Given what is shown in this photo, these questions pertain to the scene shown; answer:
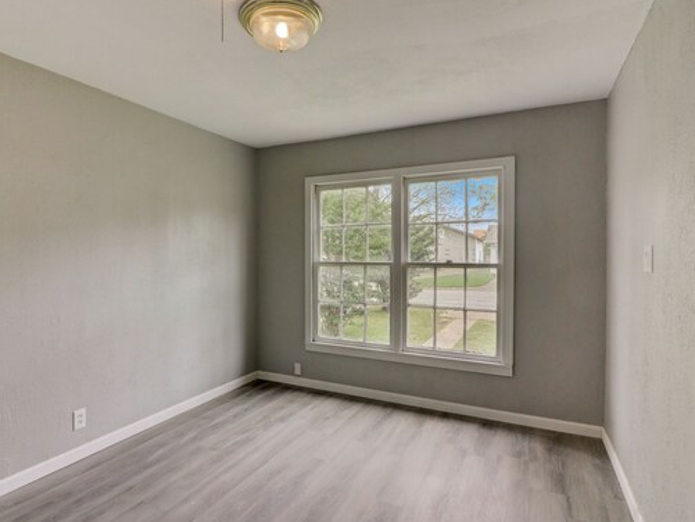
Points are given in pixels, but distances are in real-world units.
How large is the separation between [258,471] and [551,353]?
243 centimetres

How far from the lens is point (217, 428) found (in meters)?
3.19

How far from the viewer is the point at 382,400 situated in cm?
393

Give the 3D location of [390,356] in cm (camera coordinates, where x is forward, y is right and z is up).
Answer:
(390, 40, -91)

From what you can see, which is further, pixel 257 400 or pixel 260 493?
pixel 257 400

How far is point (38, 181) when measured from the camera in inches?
94.6

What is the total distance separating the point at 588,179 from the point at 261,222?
3083 mm

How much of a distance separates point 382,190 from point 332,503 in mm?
2755

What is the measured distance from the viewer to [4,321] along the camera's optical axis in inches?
86.9

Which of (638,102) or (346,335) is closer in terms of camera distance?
(638,102)

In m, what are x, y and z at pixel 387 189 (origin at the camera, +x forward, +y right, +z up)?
(4.02, 0.38, 0.70)

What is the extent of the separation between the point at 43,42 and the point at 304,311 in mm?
3064

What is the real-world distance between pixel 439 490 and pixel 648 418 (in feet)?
3.80

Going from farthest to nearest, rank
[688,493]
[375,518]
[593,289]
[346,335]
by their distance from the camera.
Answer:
[346,335]
[593,289]
[375,518]
[688,493]

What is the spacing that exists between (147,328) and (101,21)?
7.19ft

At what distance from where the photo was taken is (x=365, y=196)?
413 centimetres

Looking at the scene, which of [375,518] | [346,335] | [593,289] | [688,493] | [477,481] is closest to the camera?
[688,493]

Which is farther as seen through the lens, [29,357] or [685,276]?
[29,357]

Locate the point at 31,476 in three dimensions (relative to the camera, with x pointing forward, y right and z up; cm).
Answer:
(231, -198, -135)

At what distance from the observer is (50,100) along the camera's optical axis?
2476 mm

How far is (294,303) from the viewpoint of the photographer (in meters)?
4.35

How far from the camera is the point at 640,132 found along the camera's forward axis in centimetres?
226

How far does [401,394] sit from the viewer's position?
3.86m
